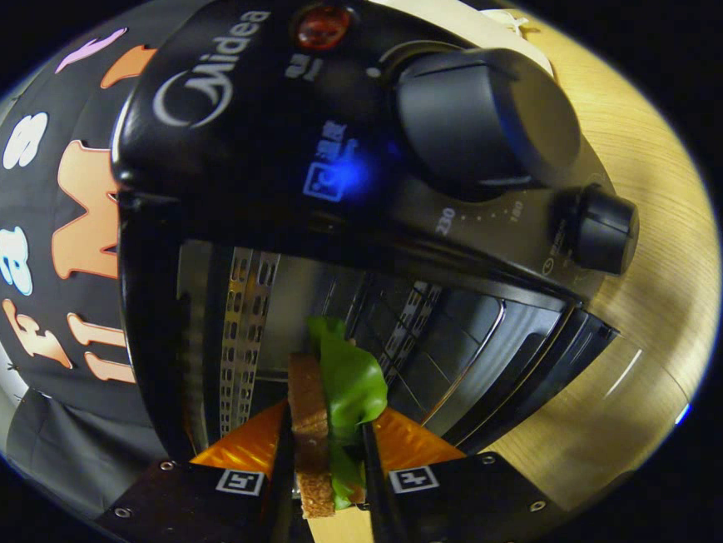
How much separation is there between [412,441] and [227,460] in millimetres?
73

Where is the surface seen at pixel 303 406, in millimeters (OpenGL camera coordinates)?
(-22, -63, -97)

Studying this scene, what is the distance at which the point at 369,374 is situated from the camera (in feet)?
0.367

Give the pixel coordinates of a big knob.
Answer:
(482,117)

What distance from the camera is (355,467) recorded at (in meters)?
0.091

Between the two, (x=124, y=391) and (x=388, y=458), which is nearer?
(x=388, y=458)

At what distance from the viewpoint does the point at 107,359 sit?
50.3 centimetres

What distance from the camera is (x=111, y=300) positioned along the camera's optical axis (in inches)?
17.08

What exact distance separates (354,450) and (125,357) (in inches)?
32.24

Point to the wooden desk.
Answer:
[648, 231]

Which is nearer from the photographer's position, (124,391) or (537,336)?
(537,336)

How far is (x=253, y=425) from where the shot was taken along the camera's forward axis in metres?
0.096

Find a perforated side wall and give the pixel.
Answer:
(239,330)

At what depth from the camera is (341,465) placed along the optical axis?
91 millimetres

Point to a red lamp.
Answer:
[322, 22]

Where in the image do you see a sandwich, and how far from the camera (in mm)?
(315, 421), 93 mm

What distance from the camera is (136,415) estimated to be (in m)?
0.603

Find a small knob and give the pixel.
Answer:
(601, 228)

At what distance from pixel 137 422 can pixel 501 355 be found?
1188mm

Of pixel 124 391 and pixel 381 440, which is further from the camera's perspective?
pixel 124 391

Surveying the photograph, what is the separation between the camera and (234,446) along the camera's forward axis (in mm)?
76

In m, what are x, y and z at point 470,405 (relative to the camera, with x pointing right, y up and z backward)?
(0.078, -0.101, -0.155)
